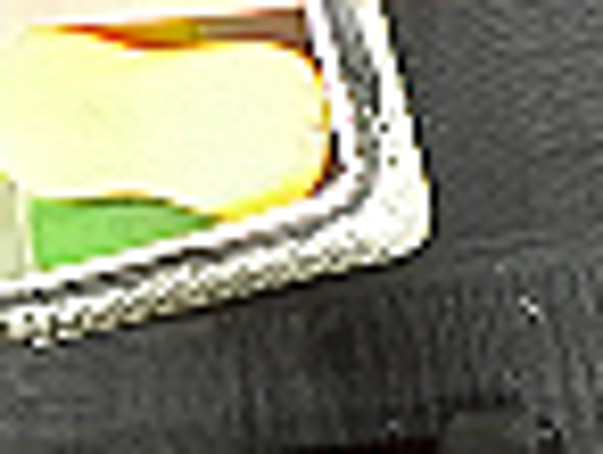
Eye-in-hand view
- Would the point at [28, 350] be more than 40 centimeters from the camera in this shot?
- yep
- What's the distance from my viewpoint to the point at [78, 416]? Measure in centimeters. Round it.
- Looks like 64 centimeters.
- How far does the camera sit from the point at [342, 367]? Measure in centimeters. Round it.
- Roughly 56 centimeters from the viewpoint.
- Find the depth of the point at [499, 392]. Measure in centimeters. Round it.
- Maybe 53 centimeters.
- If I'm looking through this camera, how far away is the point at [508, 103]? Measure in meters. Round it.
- I'd estimate 0.55 meters.
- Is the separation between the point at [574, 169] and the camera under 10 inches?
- nope
